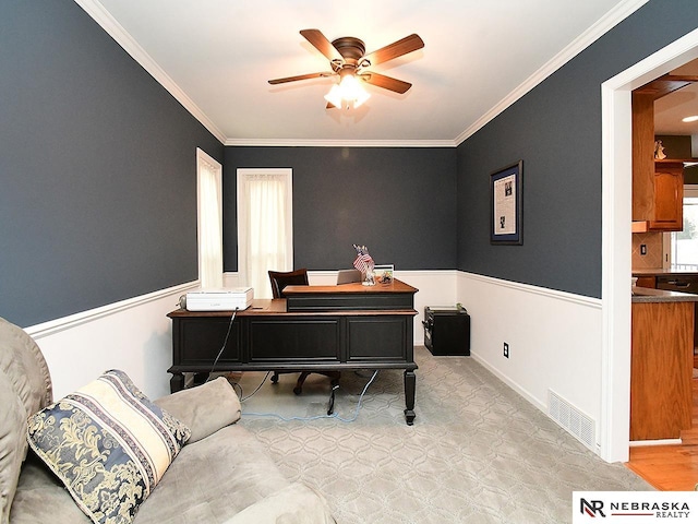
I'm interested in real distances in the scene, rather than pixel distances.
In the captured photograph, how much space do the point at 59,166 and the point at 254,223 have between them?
3.16m

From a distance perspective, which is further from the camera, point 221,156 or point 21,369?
point 221,156

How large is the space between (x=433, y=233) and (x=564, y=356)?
2.64 meters

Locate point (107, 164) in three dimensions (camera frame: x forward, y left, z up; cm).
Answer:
(226, 144, 58)

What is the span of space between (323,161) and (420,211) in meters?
1.45

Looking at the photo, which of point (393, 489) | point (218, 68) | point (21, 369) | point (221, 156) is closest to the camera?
point (21, 369)

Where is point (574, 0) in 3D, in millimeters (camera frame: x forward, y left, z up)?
(2100, -1247, 1446)

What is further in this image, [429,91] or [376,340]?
[429,91]

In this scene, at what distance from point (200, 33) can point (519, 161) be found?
2.67 metres

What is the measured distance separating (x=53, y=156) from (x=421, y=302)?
13.7 feet

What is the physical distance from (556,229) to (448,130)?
222 cm

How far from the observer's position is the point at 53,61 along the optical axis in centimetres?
182

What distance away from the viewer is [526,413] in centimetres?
296

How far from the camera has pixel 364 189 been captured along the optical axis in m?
5.02

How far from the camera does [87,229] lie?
81.5 inches

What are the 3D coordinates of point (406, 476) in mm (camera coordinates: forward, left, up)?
(2133, -322, -1205)

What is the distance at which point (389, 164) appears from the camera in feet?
16.5

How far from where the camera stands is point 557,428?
2.70 m

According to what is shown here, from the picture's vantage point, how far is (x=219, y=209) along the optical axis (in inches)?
187

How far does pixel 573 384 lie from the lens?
262cm

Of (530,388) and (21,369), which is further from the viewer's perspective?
(530,388)

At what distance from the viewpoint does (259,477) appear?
1.28 meters

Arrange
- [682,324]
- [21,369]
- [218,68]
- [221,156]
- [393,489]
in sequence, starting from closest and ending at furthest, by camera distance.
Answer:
[21,369], [393,489], [682,324], [218,68], [221,156]
